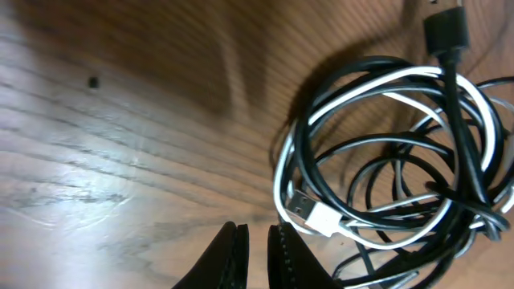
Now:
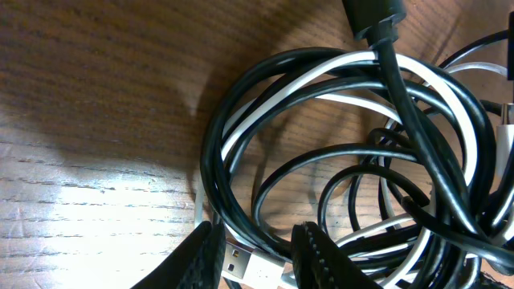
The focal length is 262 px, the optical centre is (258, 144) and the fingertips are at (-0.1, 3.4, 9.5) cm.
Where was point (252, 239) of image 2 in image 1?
[318, 191]
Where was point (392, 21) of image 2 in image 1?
[460, 49]
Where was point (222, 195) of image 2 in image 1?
[307, 148]
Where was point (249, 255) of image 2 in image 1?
[314, 203]
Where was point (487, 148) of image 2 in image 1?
[499, 149]
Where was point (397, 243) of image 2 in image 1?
[423, 210]
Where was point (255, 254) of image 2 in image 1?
[320, 203]
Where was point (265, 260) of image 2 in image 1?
[328, 208]
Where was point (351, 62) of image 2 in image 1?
[421, 72]
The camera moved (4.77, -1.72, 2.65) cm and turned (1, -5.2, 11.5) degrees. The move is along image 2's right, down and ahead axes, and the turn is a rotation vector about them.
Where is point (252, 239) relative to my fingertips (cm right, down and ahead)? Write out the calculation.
In image 1: (318, 191)
Lens distortion: small
With the camera's turn undone = (318, 191) rotated by (-1, 5.2, -11.5) degrees = (353, 181)
Disparity in x = 353 - 252 = 101 px
Pixels from centre = 353 - 258 = 95 px
Depth = (focal length * move right - pixels from centre * move ahead) / disparity = (262 * 4.77 - 95 * 2.65) / 101 = (1249.74 - 251.75) / 101 = 997.99 / 101 = 9.9 cm
Right of the camera = (x - centre x) * depth / focal length = (252 - 258) * 9.9 / 262 = -0.2 cm
Down from the camera = (y - centre y) * depth / focal length = (239 - 144) * 9.9 / 262 = 3.6 cm
Offset = (right, down, depth) - fingertips = (-0.2, 3.6, 9.9) - (-0.1, 3.4, 9.5) = (-0.1, 0.2, 0.4) cm
Between the fingers? yes
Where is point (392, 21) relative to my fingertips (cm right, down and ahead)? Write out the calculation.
In image 1: (460, 49)
Lens distortion: small
With the camera's turn undone = (460, 49) rotated by (-1, 5.2, -11.5) degrees = (474, 4)
Disparity in x = 474 - 392 = 82 px
Pixels from centre = 474 - 258 = 216 px
Depth = (focal length * move right - pixels from centre * move ahead) / disparity = (262 * 4.77 - 216 * 2.65) / 82 = (1249.74 - 572.4) / 82 = 677.34 / 82 = 8.3 cm
Right of the camera = (x - centre x) * depth / focal length = (392 - 258) * 8.3 / 262 = 4.2 cm
Down from the camera = (y - centre y) * depth / focal length = (21 - 144) * 8.3 / 262 = -3.9 cm
Offset = (right, down, depth) - fingertips = (4.2, -3.9, 8.3) - (-0.1, 3.4, 9.5) = (4.3, -7.3, -1.2) cm
Between the fingers? no
